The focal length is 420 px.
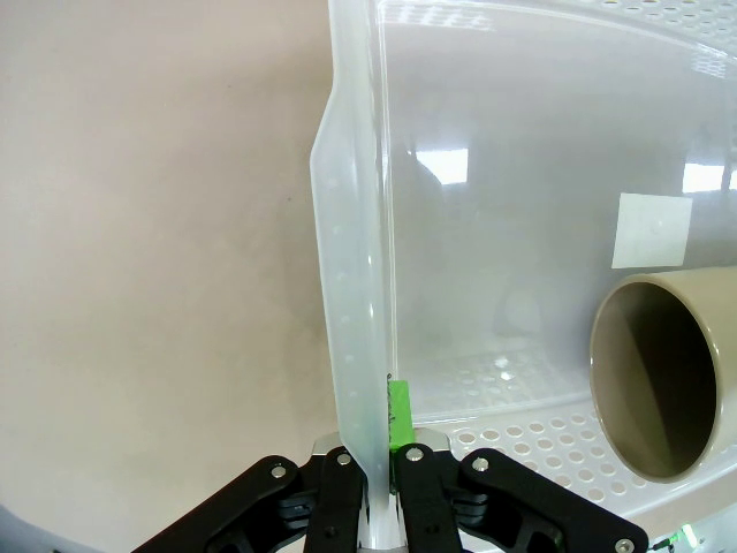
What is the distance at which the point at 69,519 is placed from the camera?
27.1 centimetres

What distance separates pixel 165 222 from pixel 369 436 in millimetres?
133

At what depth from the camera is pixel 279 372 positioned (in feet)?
0.654

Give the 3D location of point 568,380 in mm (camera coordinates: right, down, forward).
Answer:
(109, 53, 204)

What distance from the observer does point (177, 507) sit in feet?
0.807

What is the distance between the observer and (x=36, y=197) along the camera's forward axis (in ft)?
0.537

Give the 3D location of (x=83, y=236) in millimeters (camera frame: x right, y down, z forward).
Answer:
(-141, -23, 173)

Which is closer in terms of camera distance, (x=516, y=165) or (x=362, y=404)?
(x=362, y=404)

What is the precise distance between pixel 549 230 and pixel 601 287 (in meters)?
0.045

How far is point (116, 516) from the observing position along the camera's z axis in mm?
259

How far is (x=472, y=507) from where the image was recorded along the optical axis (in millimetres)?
88

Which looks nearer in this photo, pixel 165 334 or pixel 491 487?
pixel 491 487

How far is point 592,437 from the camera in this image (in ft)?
0.596

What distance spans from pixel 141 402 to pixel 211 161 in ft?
0.475

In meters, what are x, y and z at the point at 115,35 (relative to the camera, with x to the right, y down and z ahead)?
(-0.111, -0.109, 0.136)

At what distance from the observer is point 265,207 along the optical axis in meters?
0.168

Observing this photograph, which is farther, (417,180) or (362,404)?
(417,180)

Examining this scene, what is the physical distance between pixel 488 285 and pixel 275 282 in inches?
3.75

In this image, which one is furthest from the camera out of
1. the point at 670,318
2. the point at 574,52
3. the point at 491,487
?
the point at 670,318

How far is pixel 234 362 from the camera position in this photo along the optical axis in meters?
0.198

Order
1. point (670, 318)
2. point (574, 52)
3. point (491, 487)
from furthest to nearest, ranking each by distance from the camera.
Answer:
point (670, 318), point (574, 52), point (491, 487)

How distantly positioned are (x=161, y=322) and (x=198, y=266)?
0.127 ft

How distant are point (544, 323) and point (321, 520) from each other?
152 millimetres
